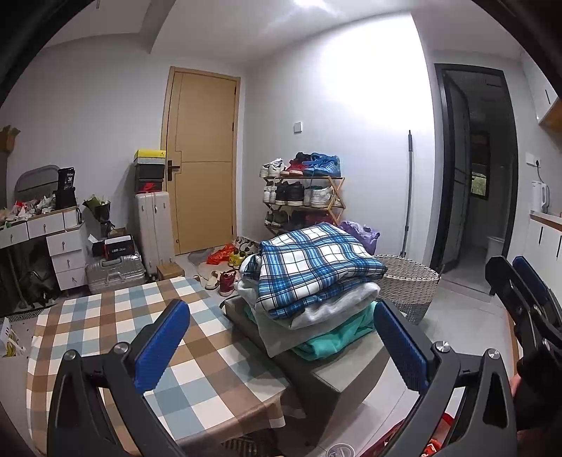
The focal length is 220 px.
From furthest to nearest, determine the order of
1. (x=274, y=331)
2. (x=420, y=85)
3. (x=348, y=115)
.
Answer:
(x=348, y=115), (x=420, y=85), (x=274, y=331)

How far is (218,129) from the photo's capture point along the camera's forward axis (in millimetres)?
2023

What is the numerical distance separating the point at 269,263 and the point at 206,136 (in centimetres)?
192.5

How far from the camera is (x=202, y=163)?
1980mm

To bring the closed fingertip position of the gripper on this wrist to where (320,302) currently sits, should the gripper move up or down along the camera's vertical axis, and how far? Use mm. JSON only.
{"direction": "down", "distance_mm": 116}

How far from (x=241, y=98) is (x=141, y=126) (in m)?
1.22

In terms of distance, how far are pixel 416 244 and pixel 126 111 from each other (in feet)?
8.65

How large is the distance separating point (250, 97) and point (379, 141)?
5.252ft

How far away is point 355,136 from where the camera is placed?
157.2 centimetres

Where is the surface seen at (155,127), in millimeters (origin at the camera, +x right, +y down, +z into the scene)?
(-1146, -1007, 1518)

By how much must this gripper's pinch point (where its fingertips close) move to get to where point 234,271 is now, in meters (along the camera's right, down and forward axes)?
(-0.413, 0.225, 1.677)

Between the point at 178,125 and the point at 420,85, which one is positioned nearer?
the point at 420,85

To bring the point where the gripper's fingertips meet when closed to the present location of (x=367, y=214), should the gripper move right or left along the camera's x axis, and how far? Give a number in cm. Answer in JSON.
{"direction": "right", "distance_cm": 67.2}

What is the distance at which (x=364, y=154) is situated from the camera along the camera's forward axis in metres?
1.57

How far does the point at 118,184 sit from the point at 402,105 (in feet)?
7.73

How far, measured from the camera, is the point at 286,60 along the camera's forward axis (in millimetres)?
1766

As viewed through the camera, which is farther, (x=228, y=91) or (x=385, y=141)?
(x=228, y=91)

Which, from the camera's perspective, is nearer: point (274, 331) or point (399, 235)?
point (274, 331)

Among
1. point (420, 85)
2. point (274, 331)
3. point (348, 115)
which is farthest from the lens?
point (348, 115)

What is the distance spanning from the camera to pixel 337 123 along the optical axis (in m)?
1.63

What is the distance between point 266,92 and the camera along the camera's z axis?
78.76 inches

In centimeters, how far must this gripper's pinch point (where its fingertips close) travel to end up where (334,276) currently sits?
41.2

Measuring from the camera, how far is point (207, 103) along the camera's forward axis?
1.84 meters

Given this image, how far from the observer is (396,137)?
1.37 metres

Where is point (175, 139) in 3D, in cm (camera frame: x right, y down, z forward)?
(-101.4, -94.8, 170.7)

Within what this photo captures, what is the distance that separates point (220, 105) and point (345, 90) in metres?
1.31

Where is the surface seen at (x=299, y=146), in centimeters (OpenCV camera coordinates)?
(14.7, -87.8, 191.4)
